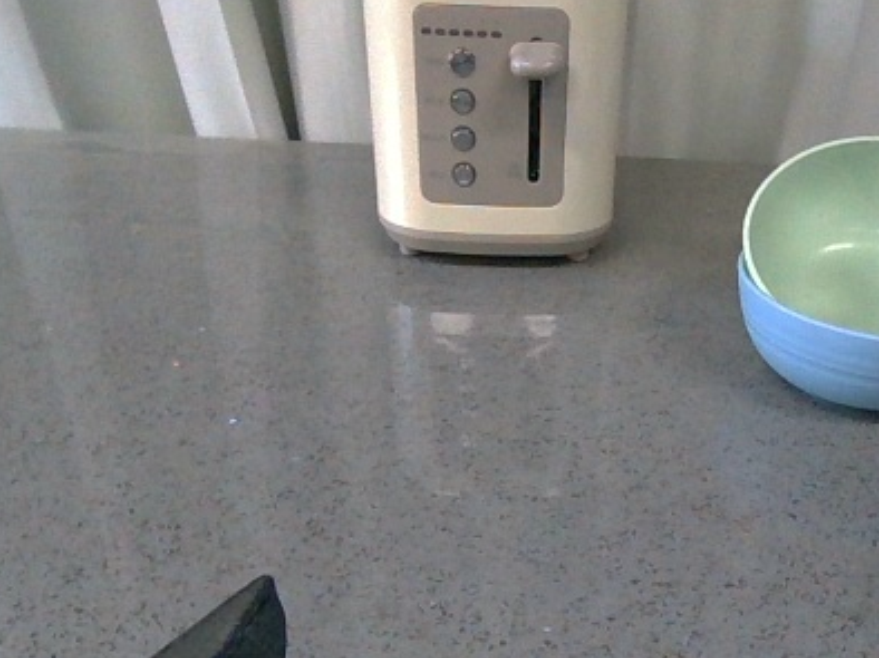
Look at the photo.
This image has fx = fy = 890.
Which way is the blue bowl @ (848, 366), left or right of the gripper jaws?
Right, no doubt.
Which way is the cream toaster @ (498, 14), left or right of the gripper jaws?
Left, no doubt.
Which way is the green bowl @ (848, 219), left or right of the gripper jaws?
Right, no doubt.
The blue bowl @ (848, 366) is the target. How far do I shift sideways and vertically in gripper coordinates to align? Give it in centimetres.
Go 11.7 cm to the right and 10.4 cm down.
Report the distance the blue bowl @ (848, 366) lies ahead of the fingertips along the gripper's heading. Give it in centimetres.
Looks like 27.3 cm.
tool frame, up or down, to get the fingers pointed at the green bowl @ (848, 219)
It's down in the gripper's frame.
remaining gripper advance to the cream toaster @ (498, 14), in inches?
Approx. 17.3 in.
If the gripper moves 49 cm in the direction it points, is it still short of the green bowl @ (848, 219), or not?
Nope.
